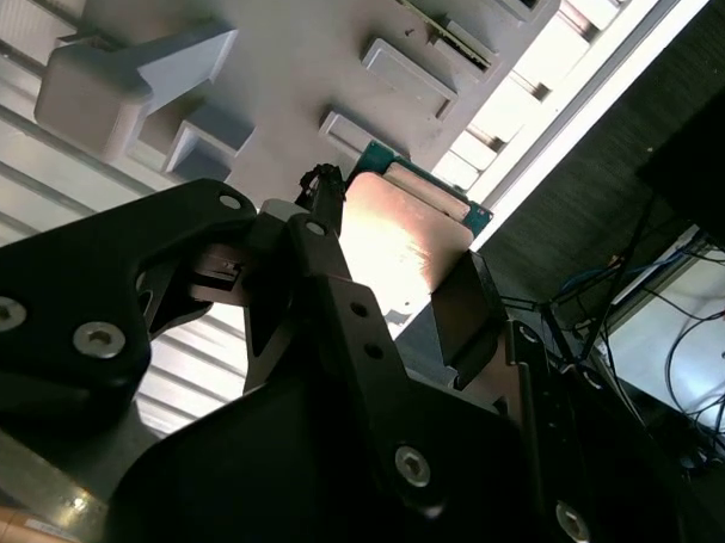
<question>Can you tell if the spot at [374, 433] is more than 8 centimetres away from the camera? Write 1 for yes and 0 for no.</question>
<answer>0</answer>
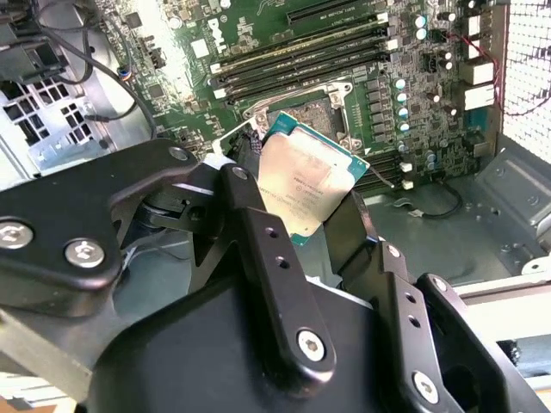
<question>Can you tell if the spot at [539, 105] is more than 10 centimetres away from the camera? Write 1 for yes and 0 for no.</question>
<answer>1</answer>
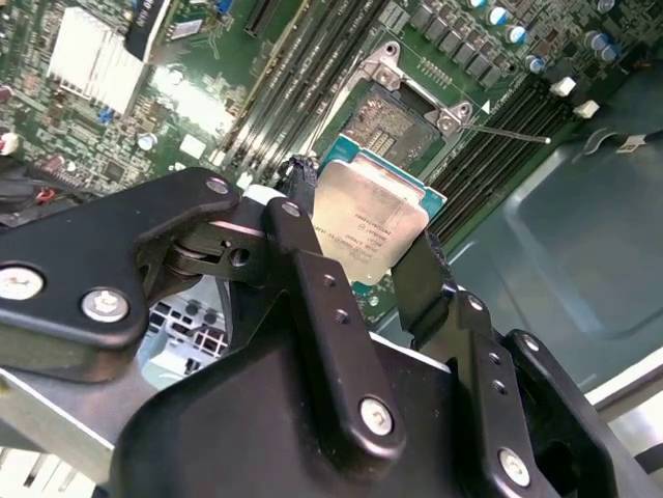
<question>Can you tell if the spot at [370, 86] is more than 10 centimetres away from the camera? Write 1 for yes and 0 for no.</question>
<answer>1</answer>
